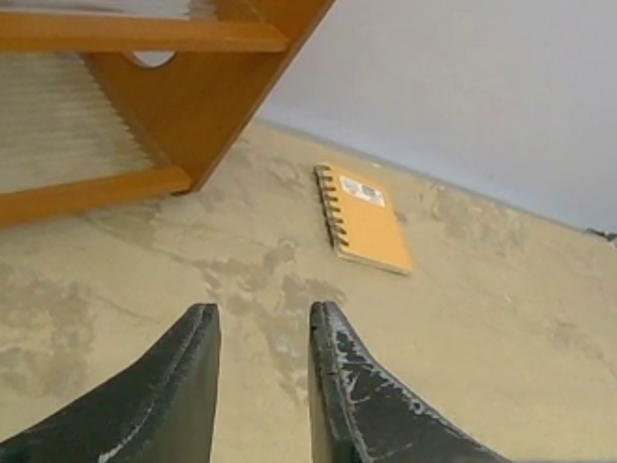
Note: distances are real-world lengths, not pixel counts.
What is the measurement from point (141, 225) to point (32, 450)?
444 millimetres

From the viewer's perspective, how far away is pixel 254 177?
0.617 meters

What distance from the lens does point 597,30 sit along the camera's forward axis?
28.32 inches

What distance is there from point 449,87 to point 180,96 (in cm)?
32.4

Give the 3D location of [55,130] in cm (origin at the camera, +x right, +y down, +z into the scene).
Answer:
(-18.1, -7.3, 51.6)

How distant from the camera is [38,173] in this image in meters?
0.483

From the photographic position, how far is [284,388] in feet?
1.604

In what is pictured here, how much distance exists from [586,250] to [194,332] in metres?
0.859

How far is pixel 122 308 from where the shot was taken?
0.455 m

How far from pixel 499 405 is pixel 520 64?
0.343 metres

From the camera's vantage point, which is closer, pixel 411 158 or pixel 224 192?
pixel 224 192

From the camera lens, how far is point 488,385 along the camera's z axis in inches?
24.29

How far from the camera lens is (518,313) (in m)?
0.716

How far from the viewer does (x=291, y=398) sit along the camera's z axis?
19.23 inches

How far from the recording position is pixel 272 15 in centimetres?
45.6

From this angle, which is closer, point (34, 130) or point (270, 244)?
point (34, 130)

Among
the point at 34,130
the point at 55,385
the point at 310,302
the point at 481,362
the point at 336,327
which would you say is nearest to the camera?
the point at 336,327

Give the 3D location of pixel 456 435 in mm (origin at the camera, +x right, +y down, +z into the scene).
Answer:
(17, 24, 85)

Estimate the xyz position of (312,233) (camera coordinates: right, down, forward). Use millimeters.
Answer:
(3, 1, 613)

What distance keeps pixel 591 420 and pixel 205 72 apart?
1.526 ft

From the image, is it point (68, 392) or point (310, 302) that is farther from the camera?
point (310, 302)

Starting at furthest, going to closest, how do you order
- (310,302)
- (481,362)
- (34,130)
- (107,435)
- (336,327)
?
(481,362) → (310,302) → (34,130) → (336,327) → (107,435)

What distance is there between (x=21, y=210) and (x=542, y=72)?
1.781 ft
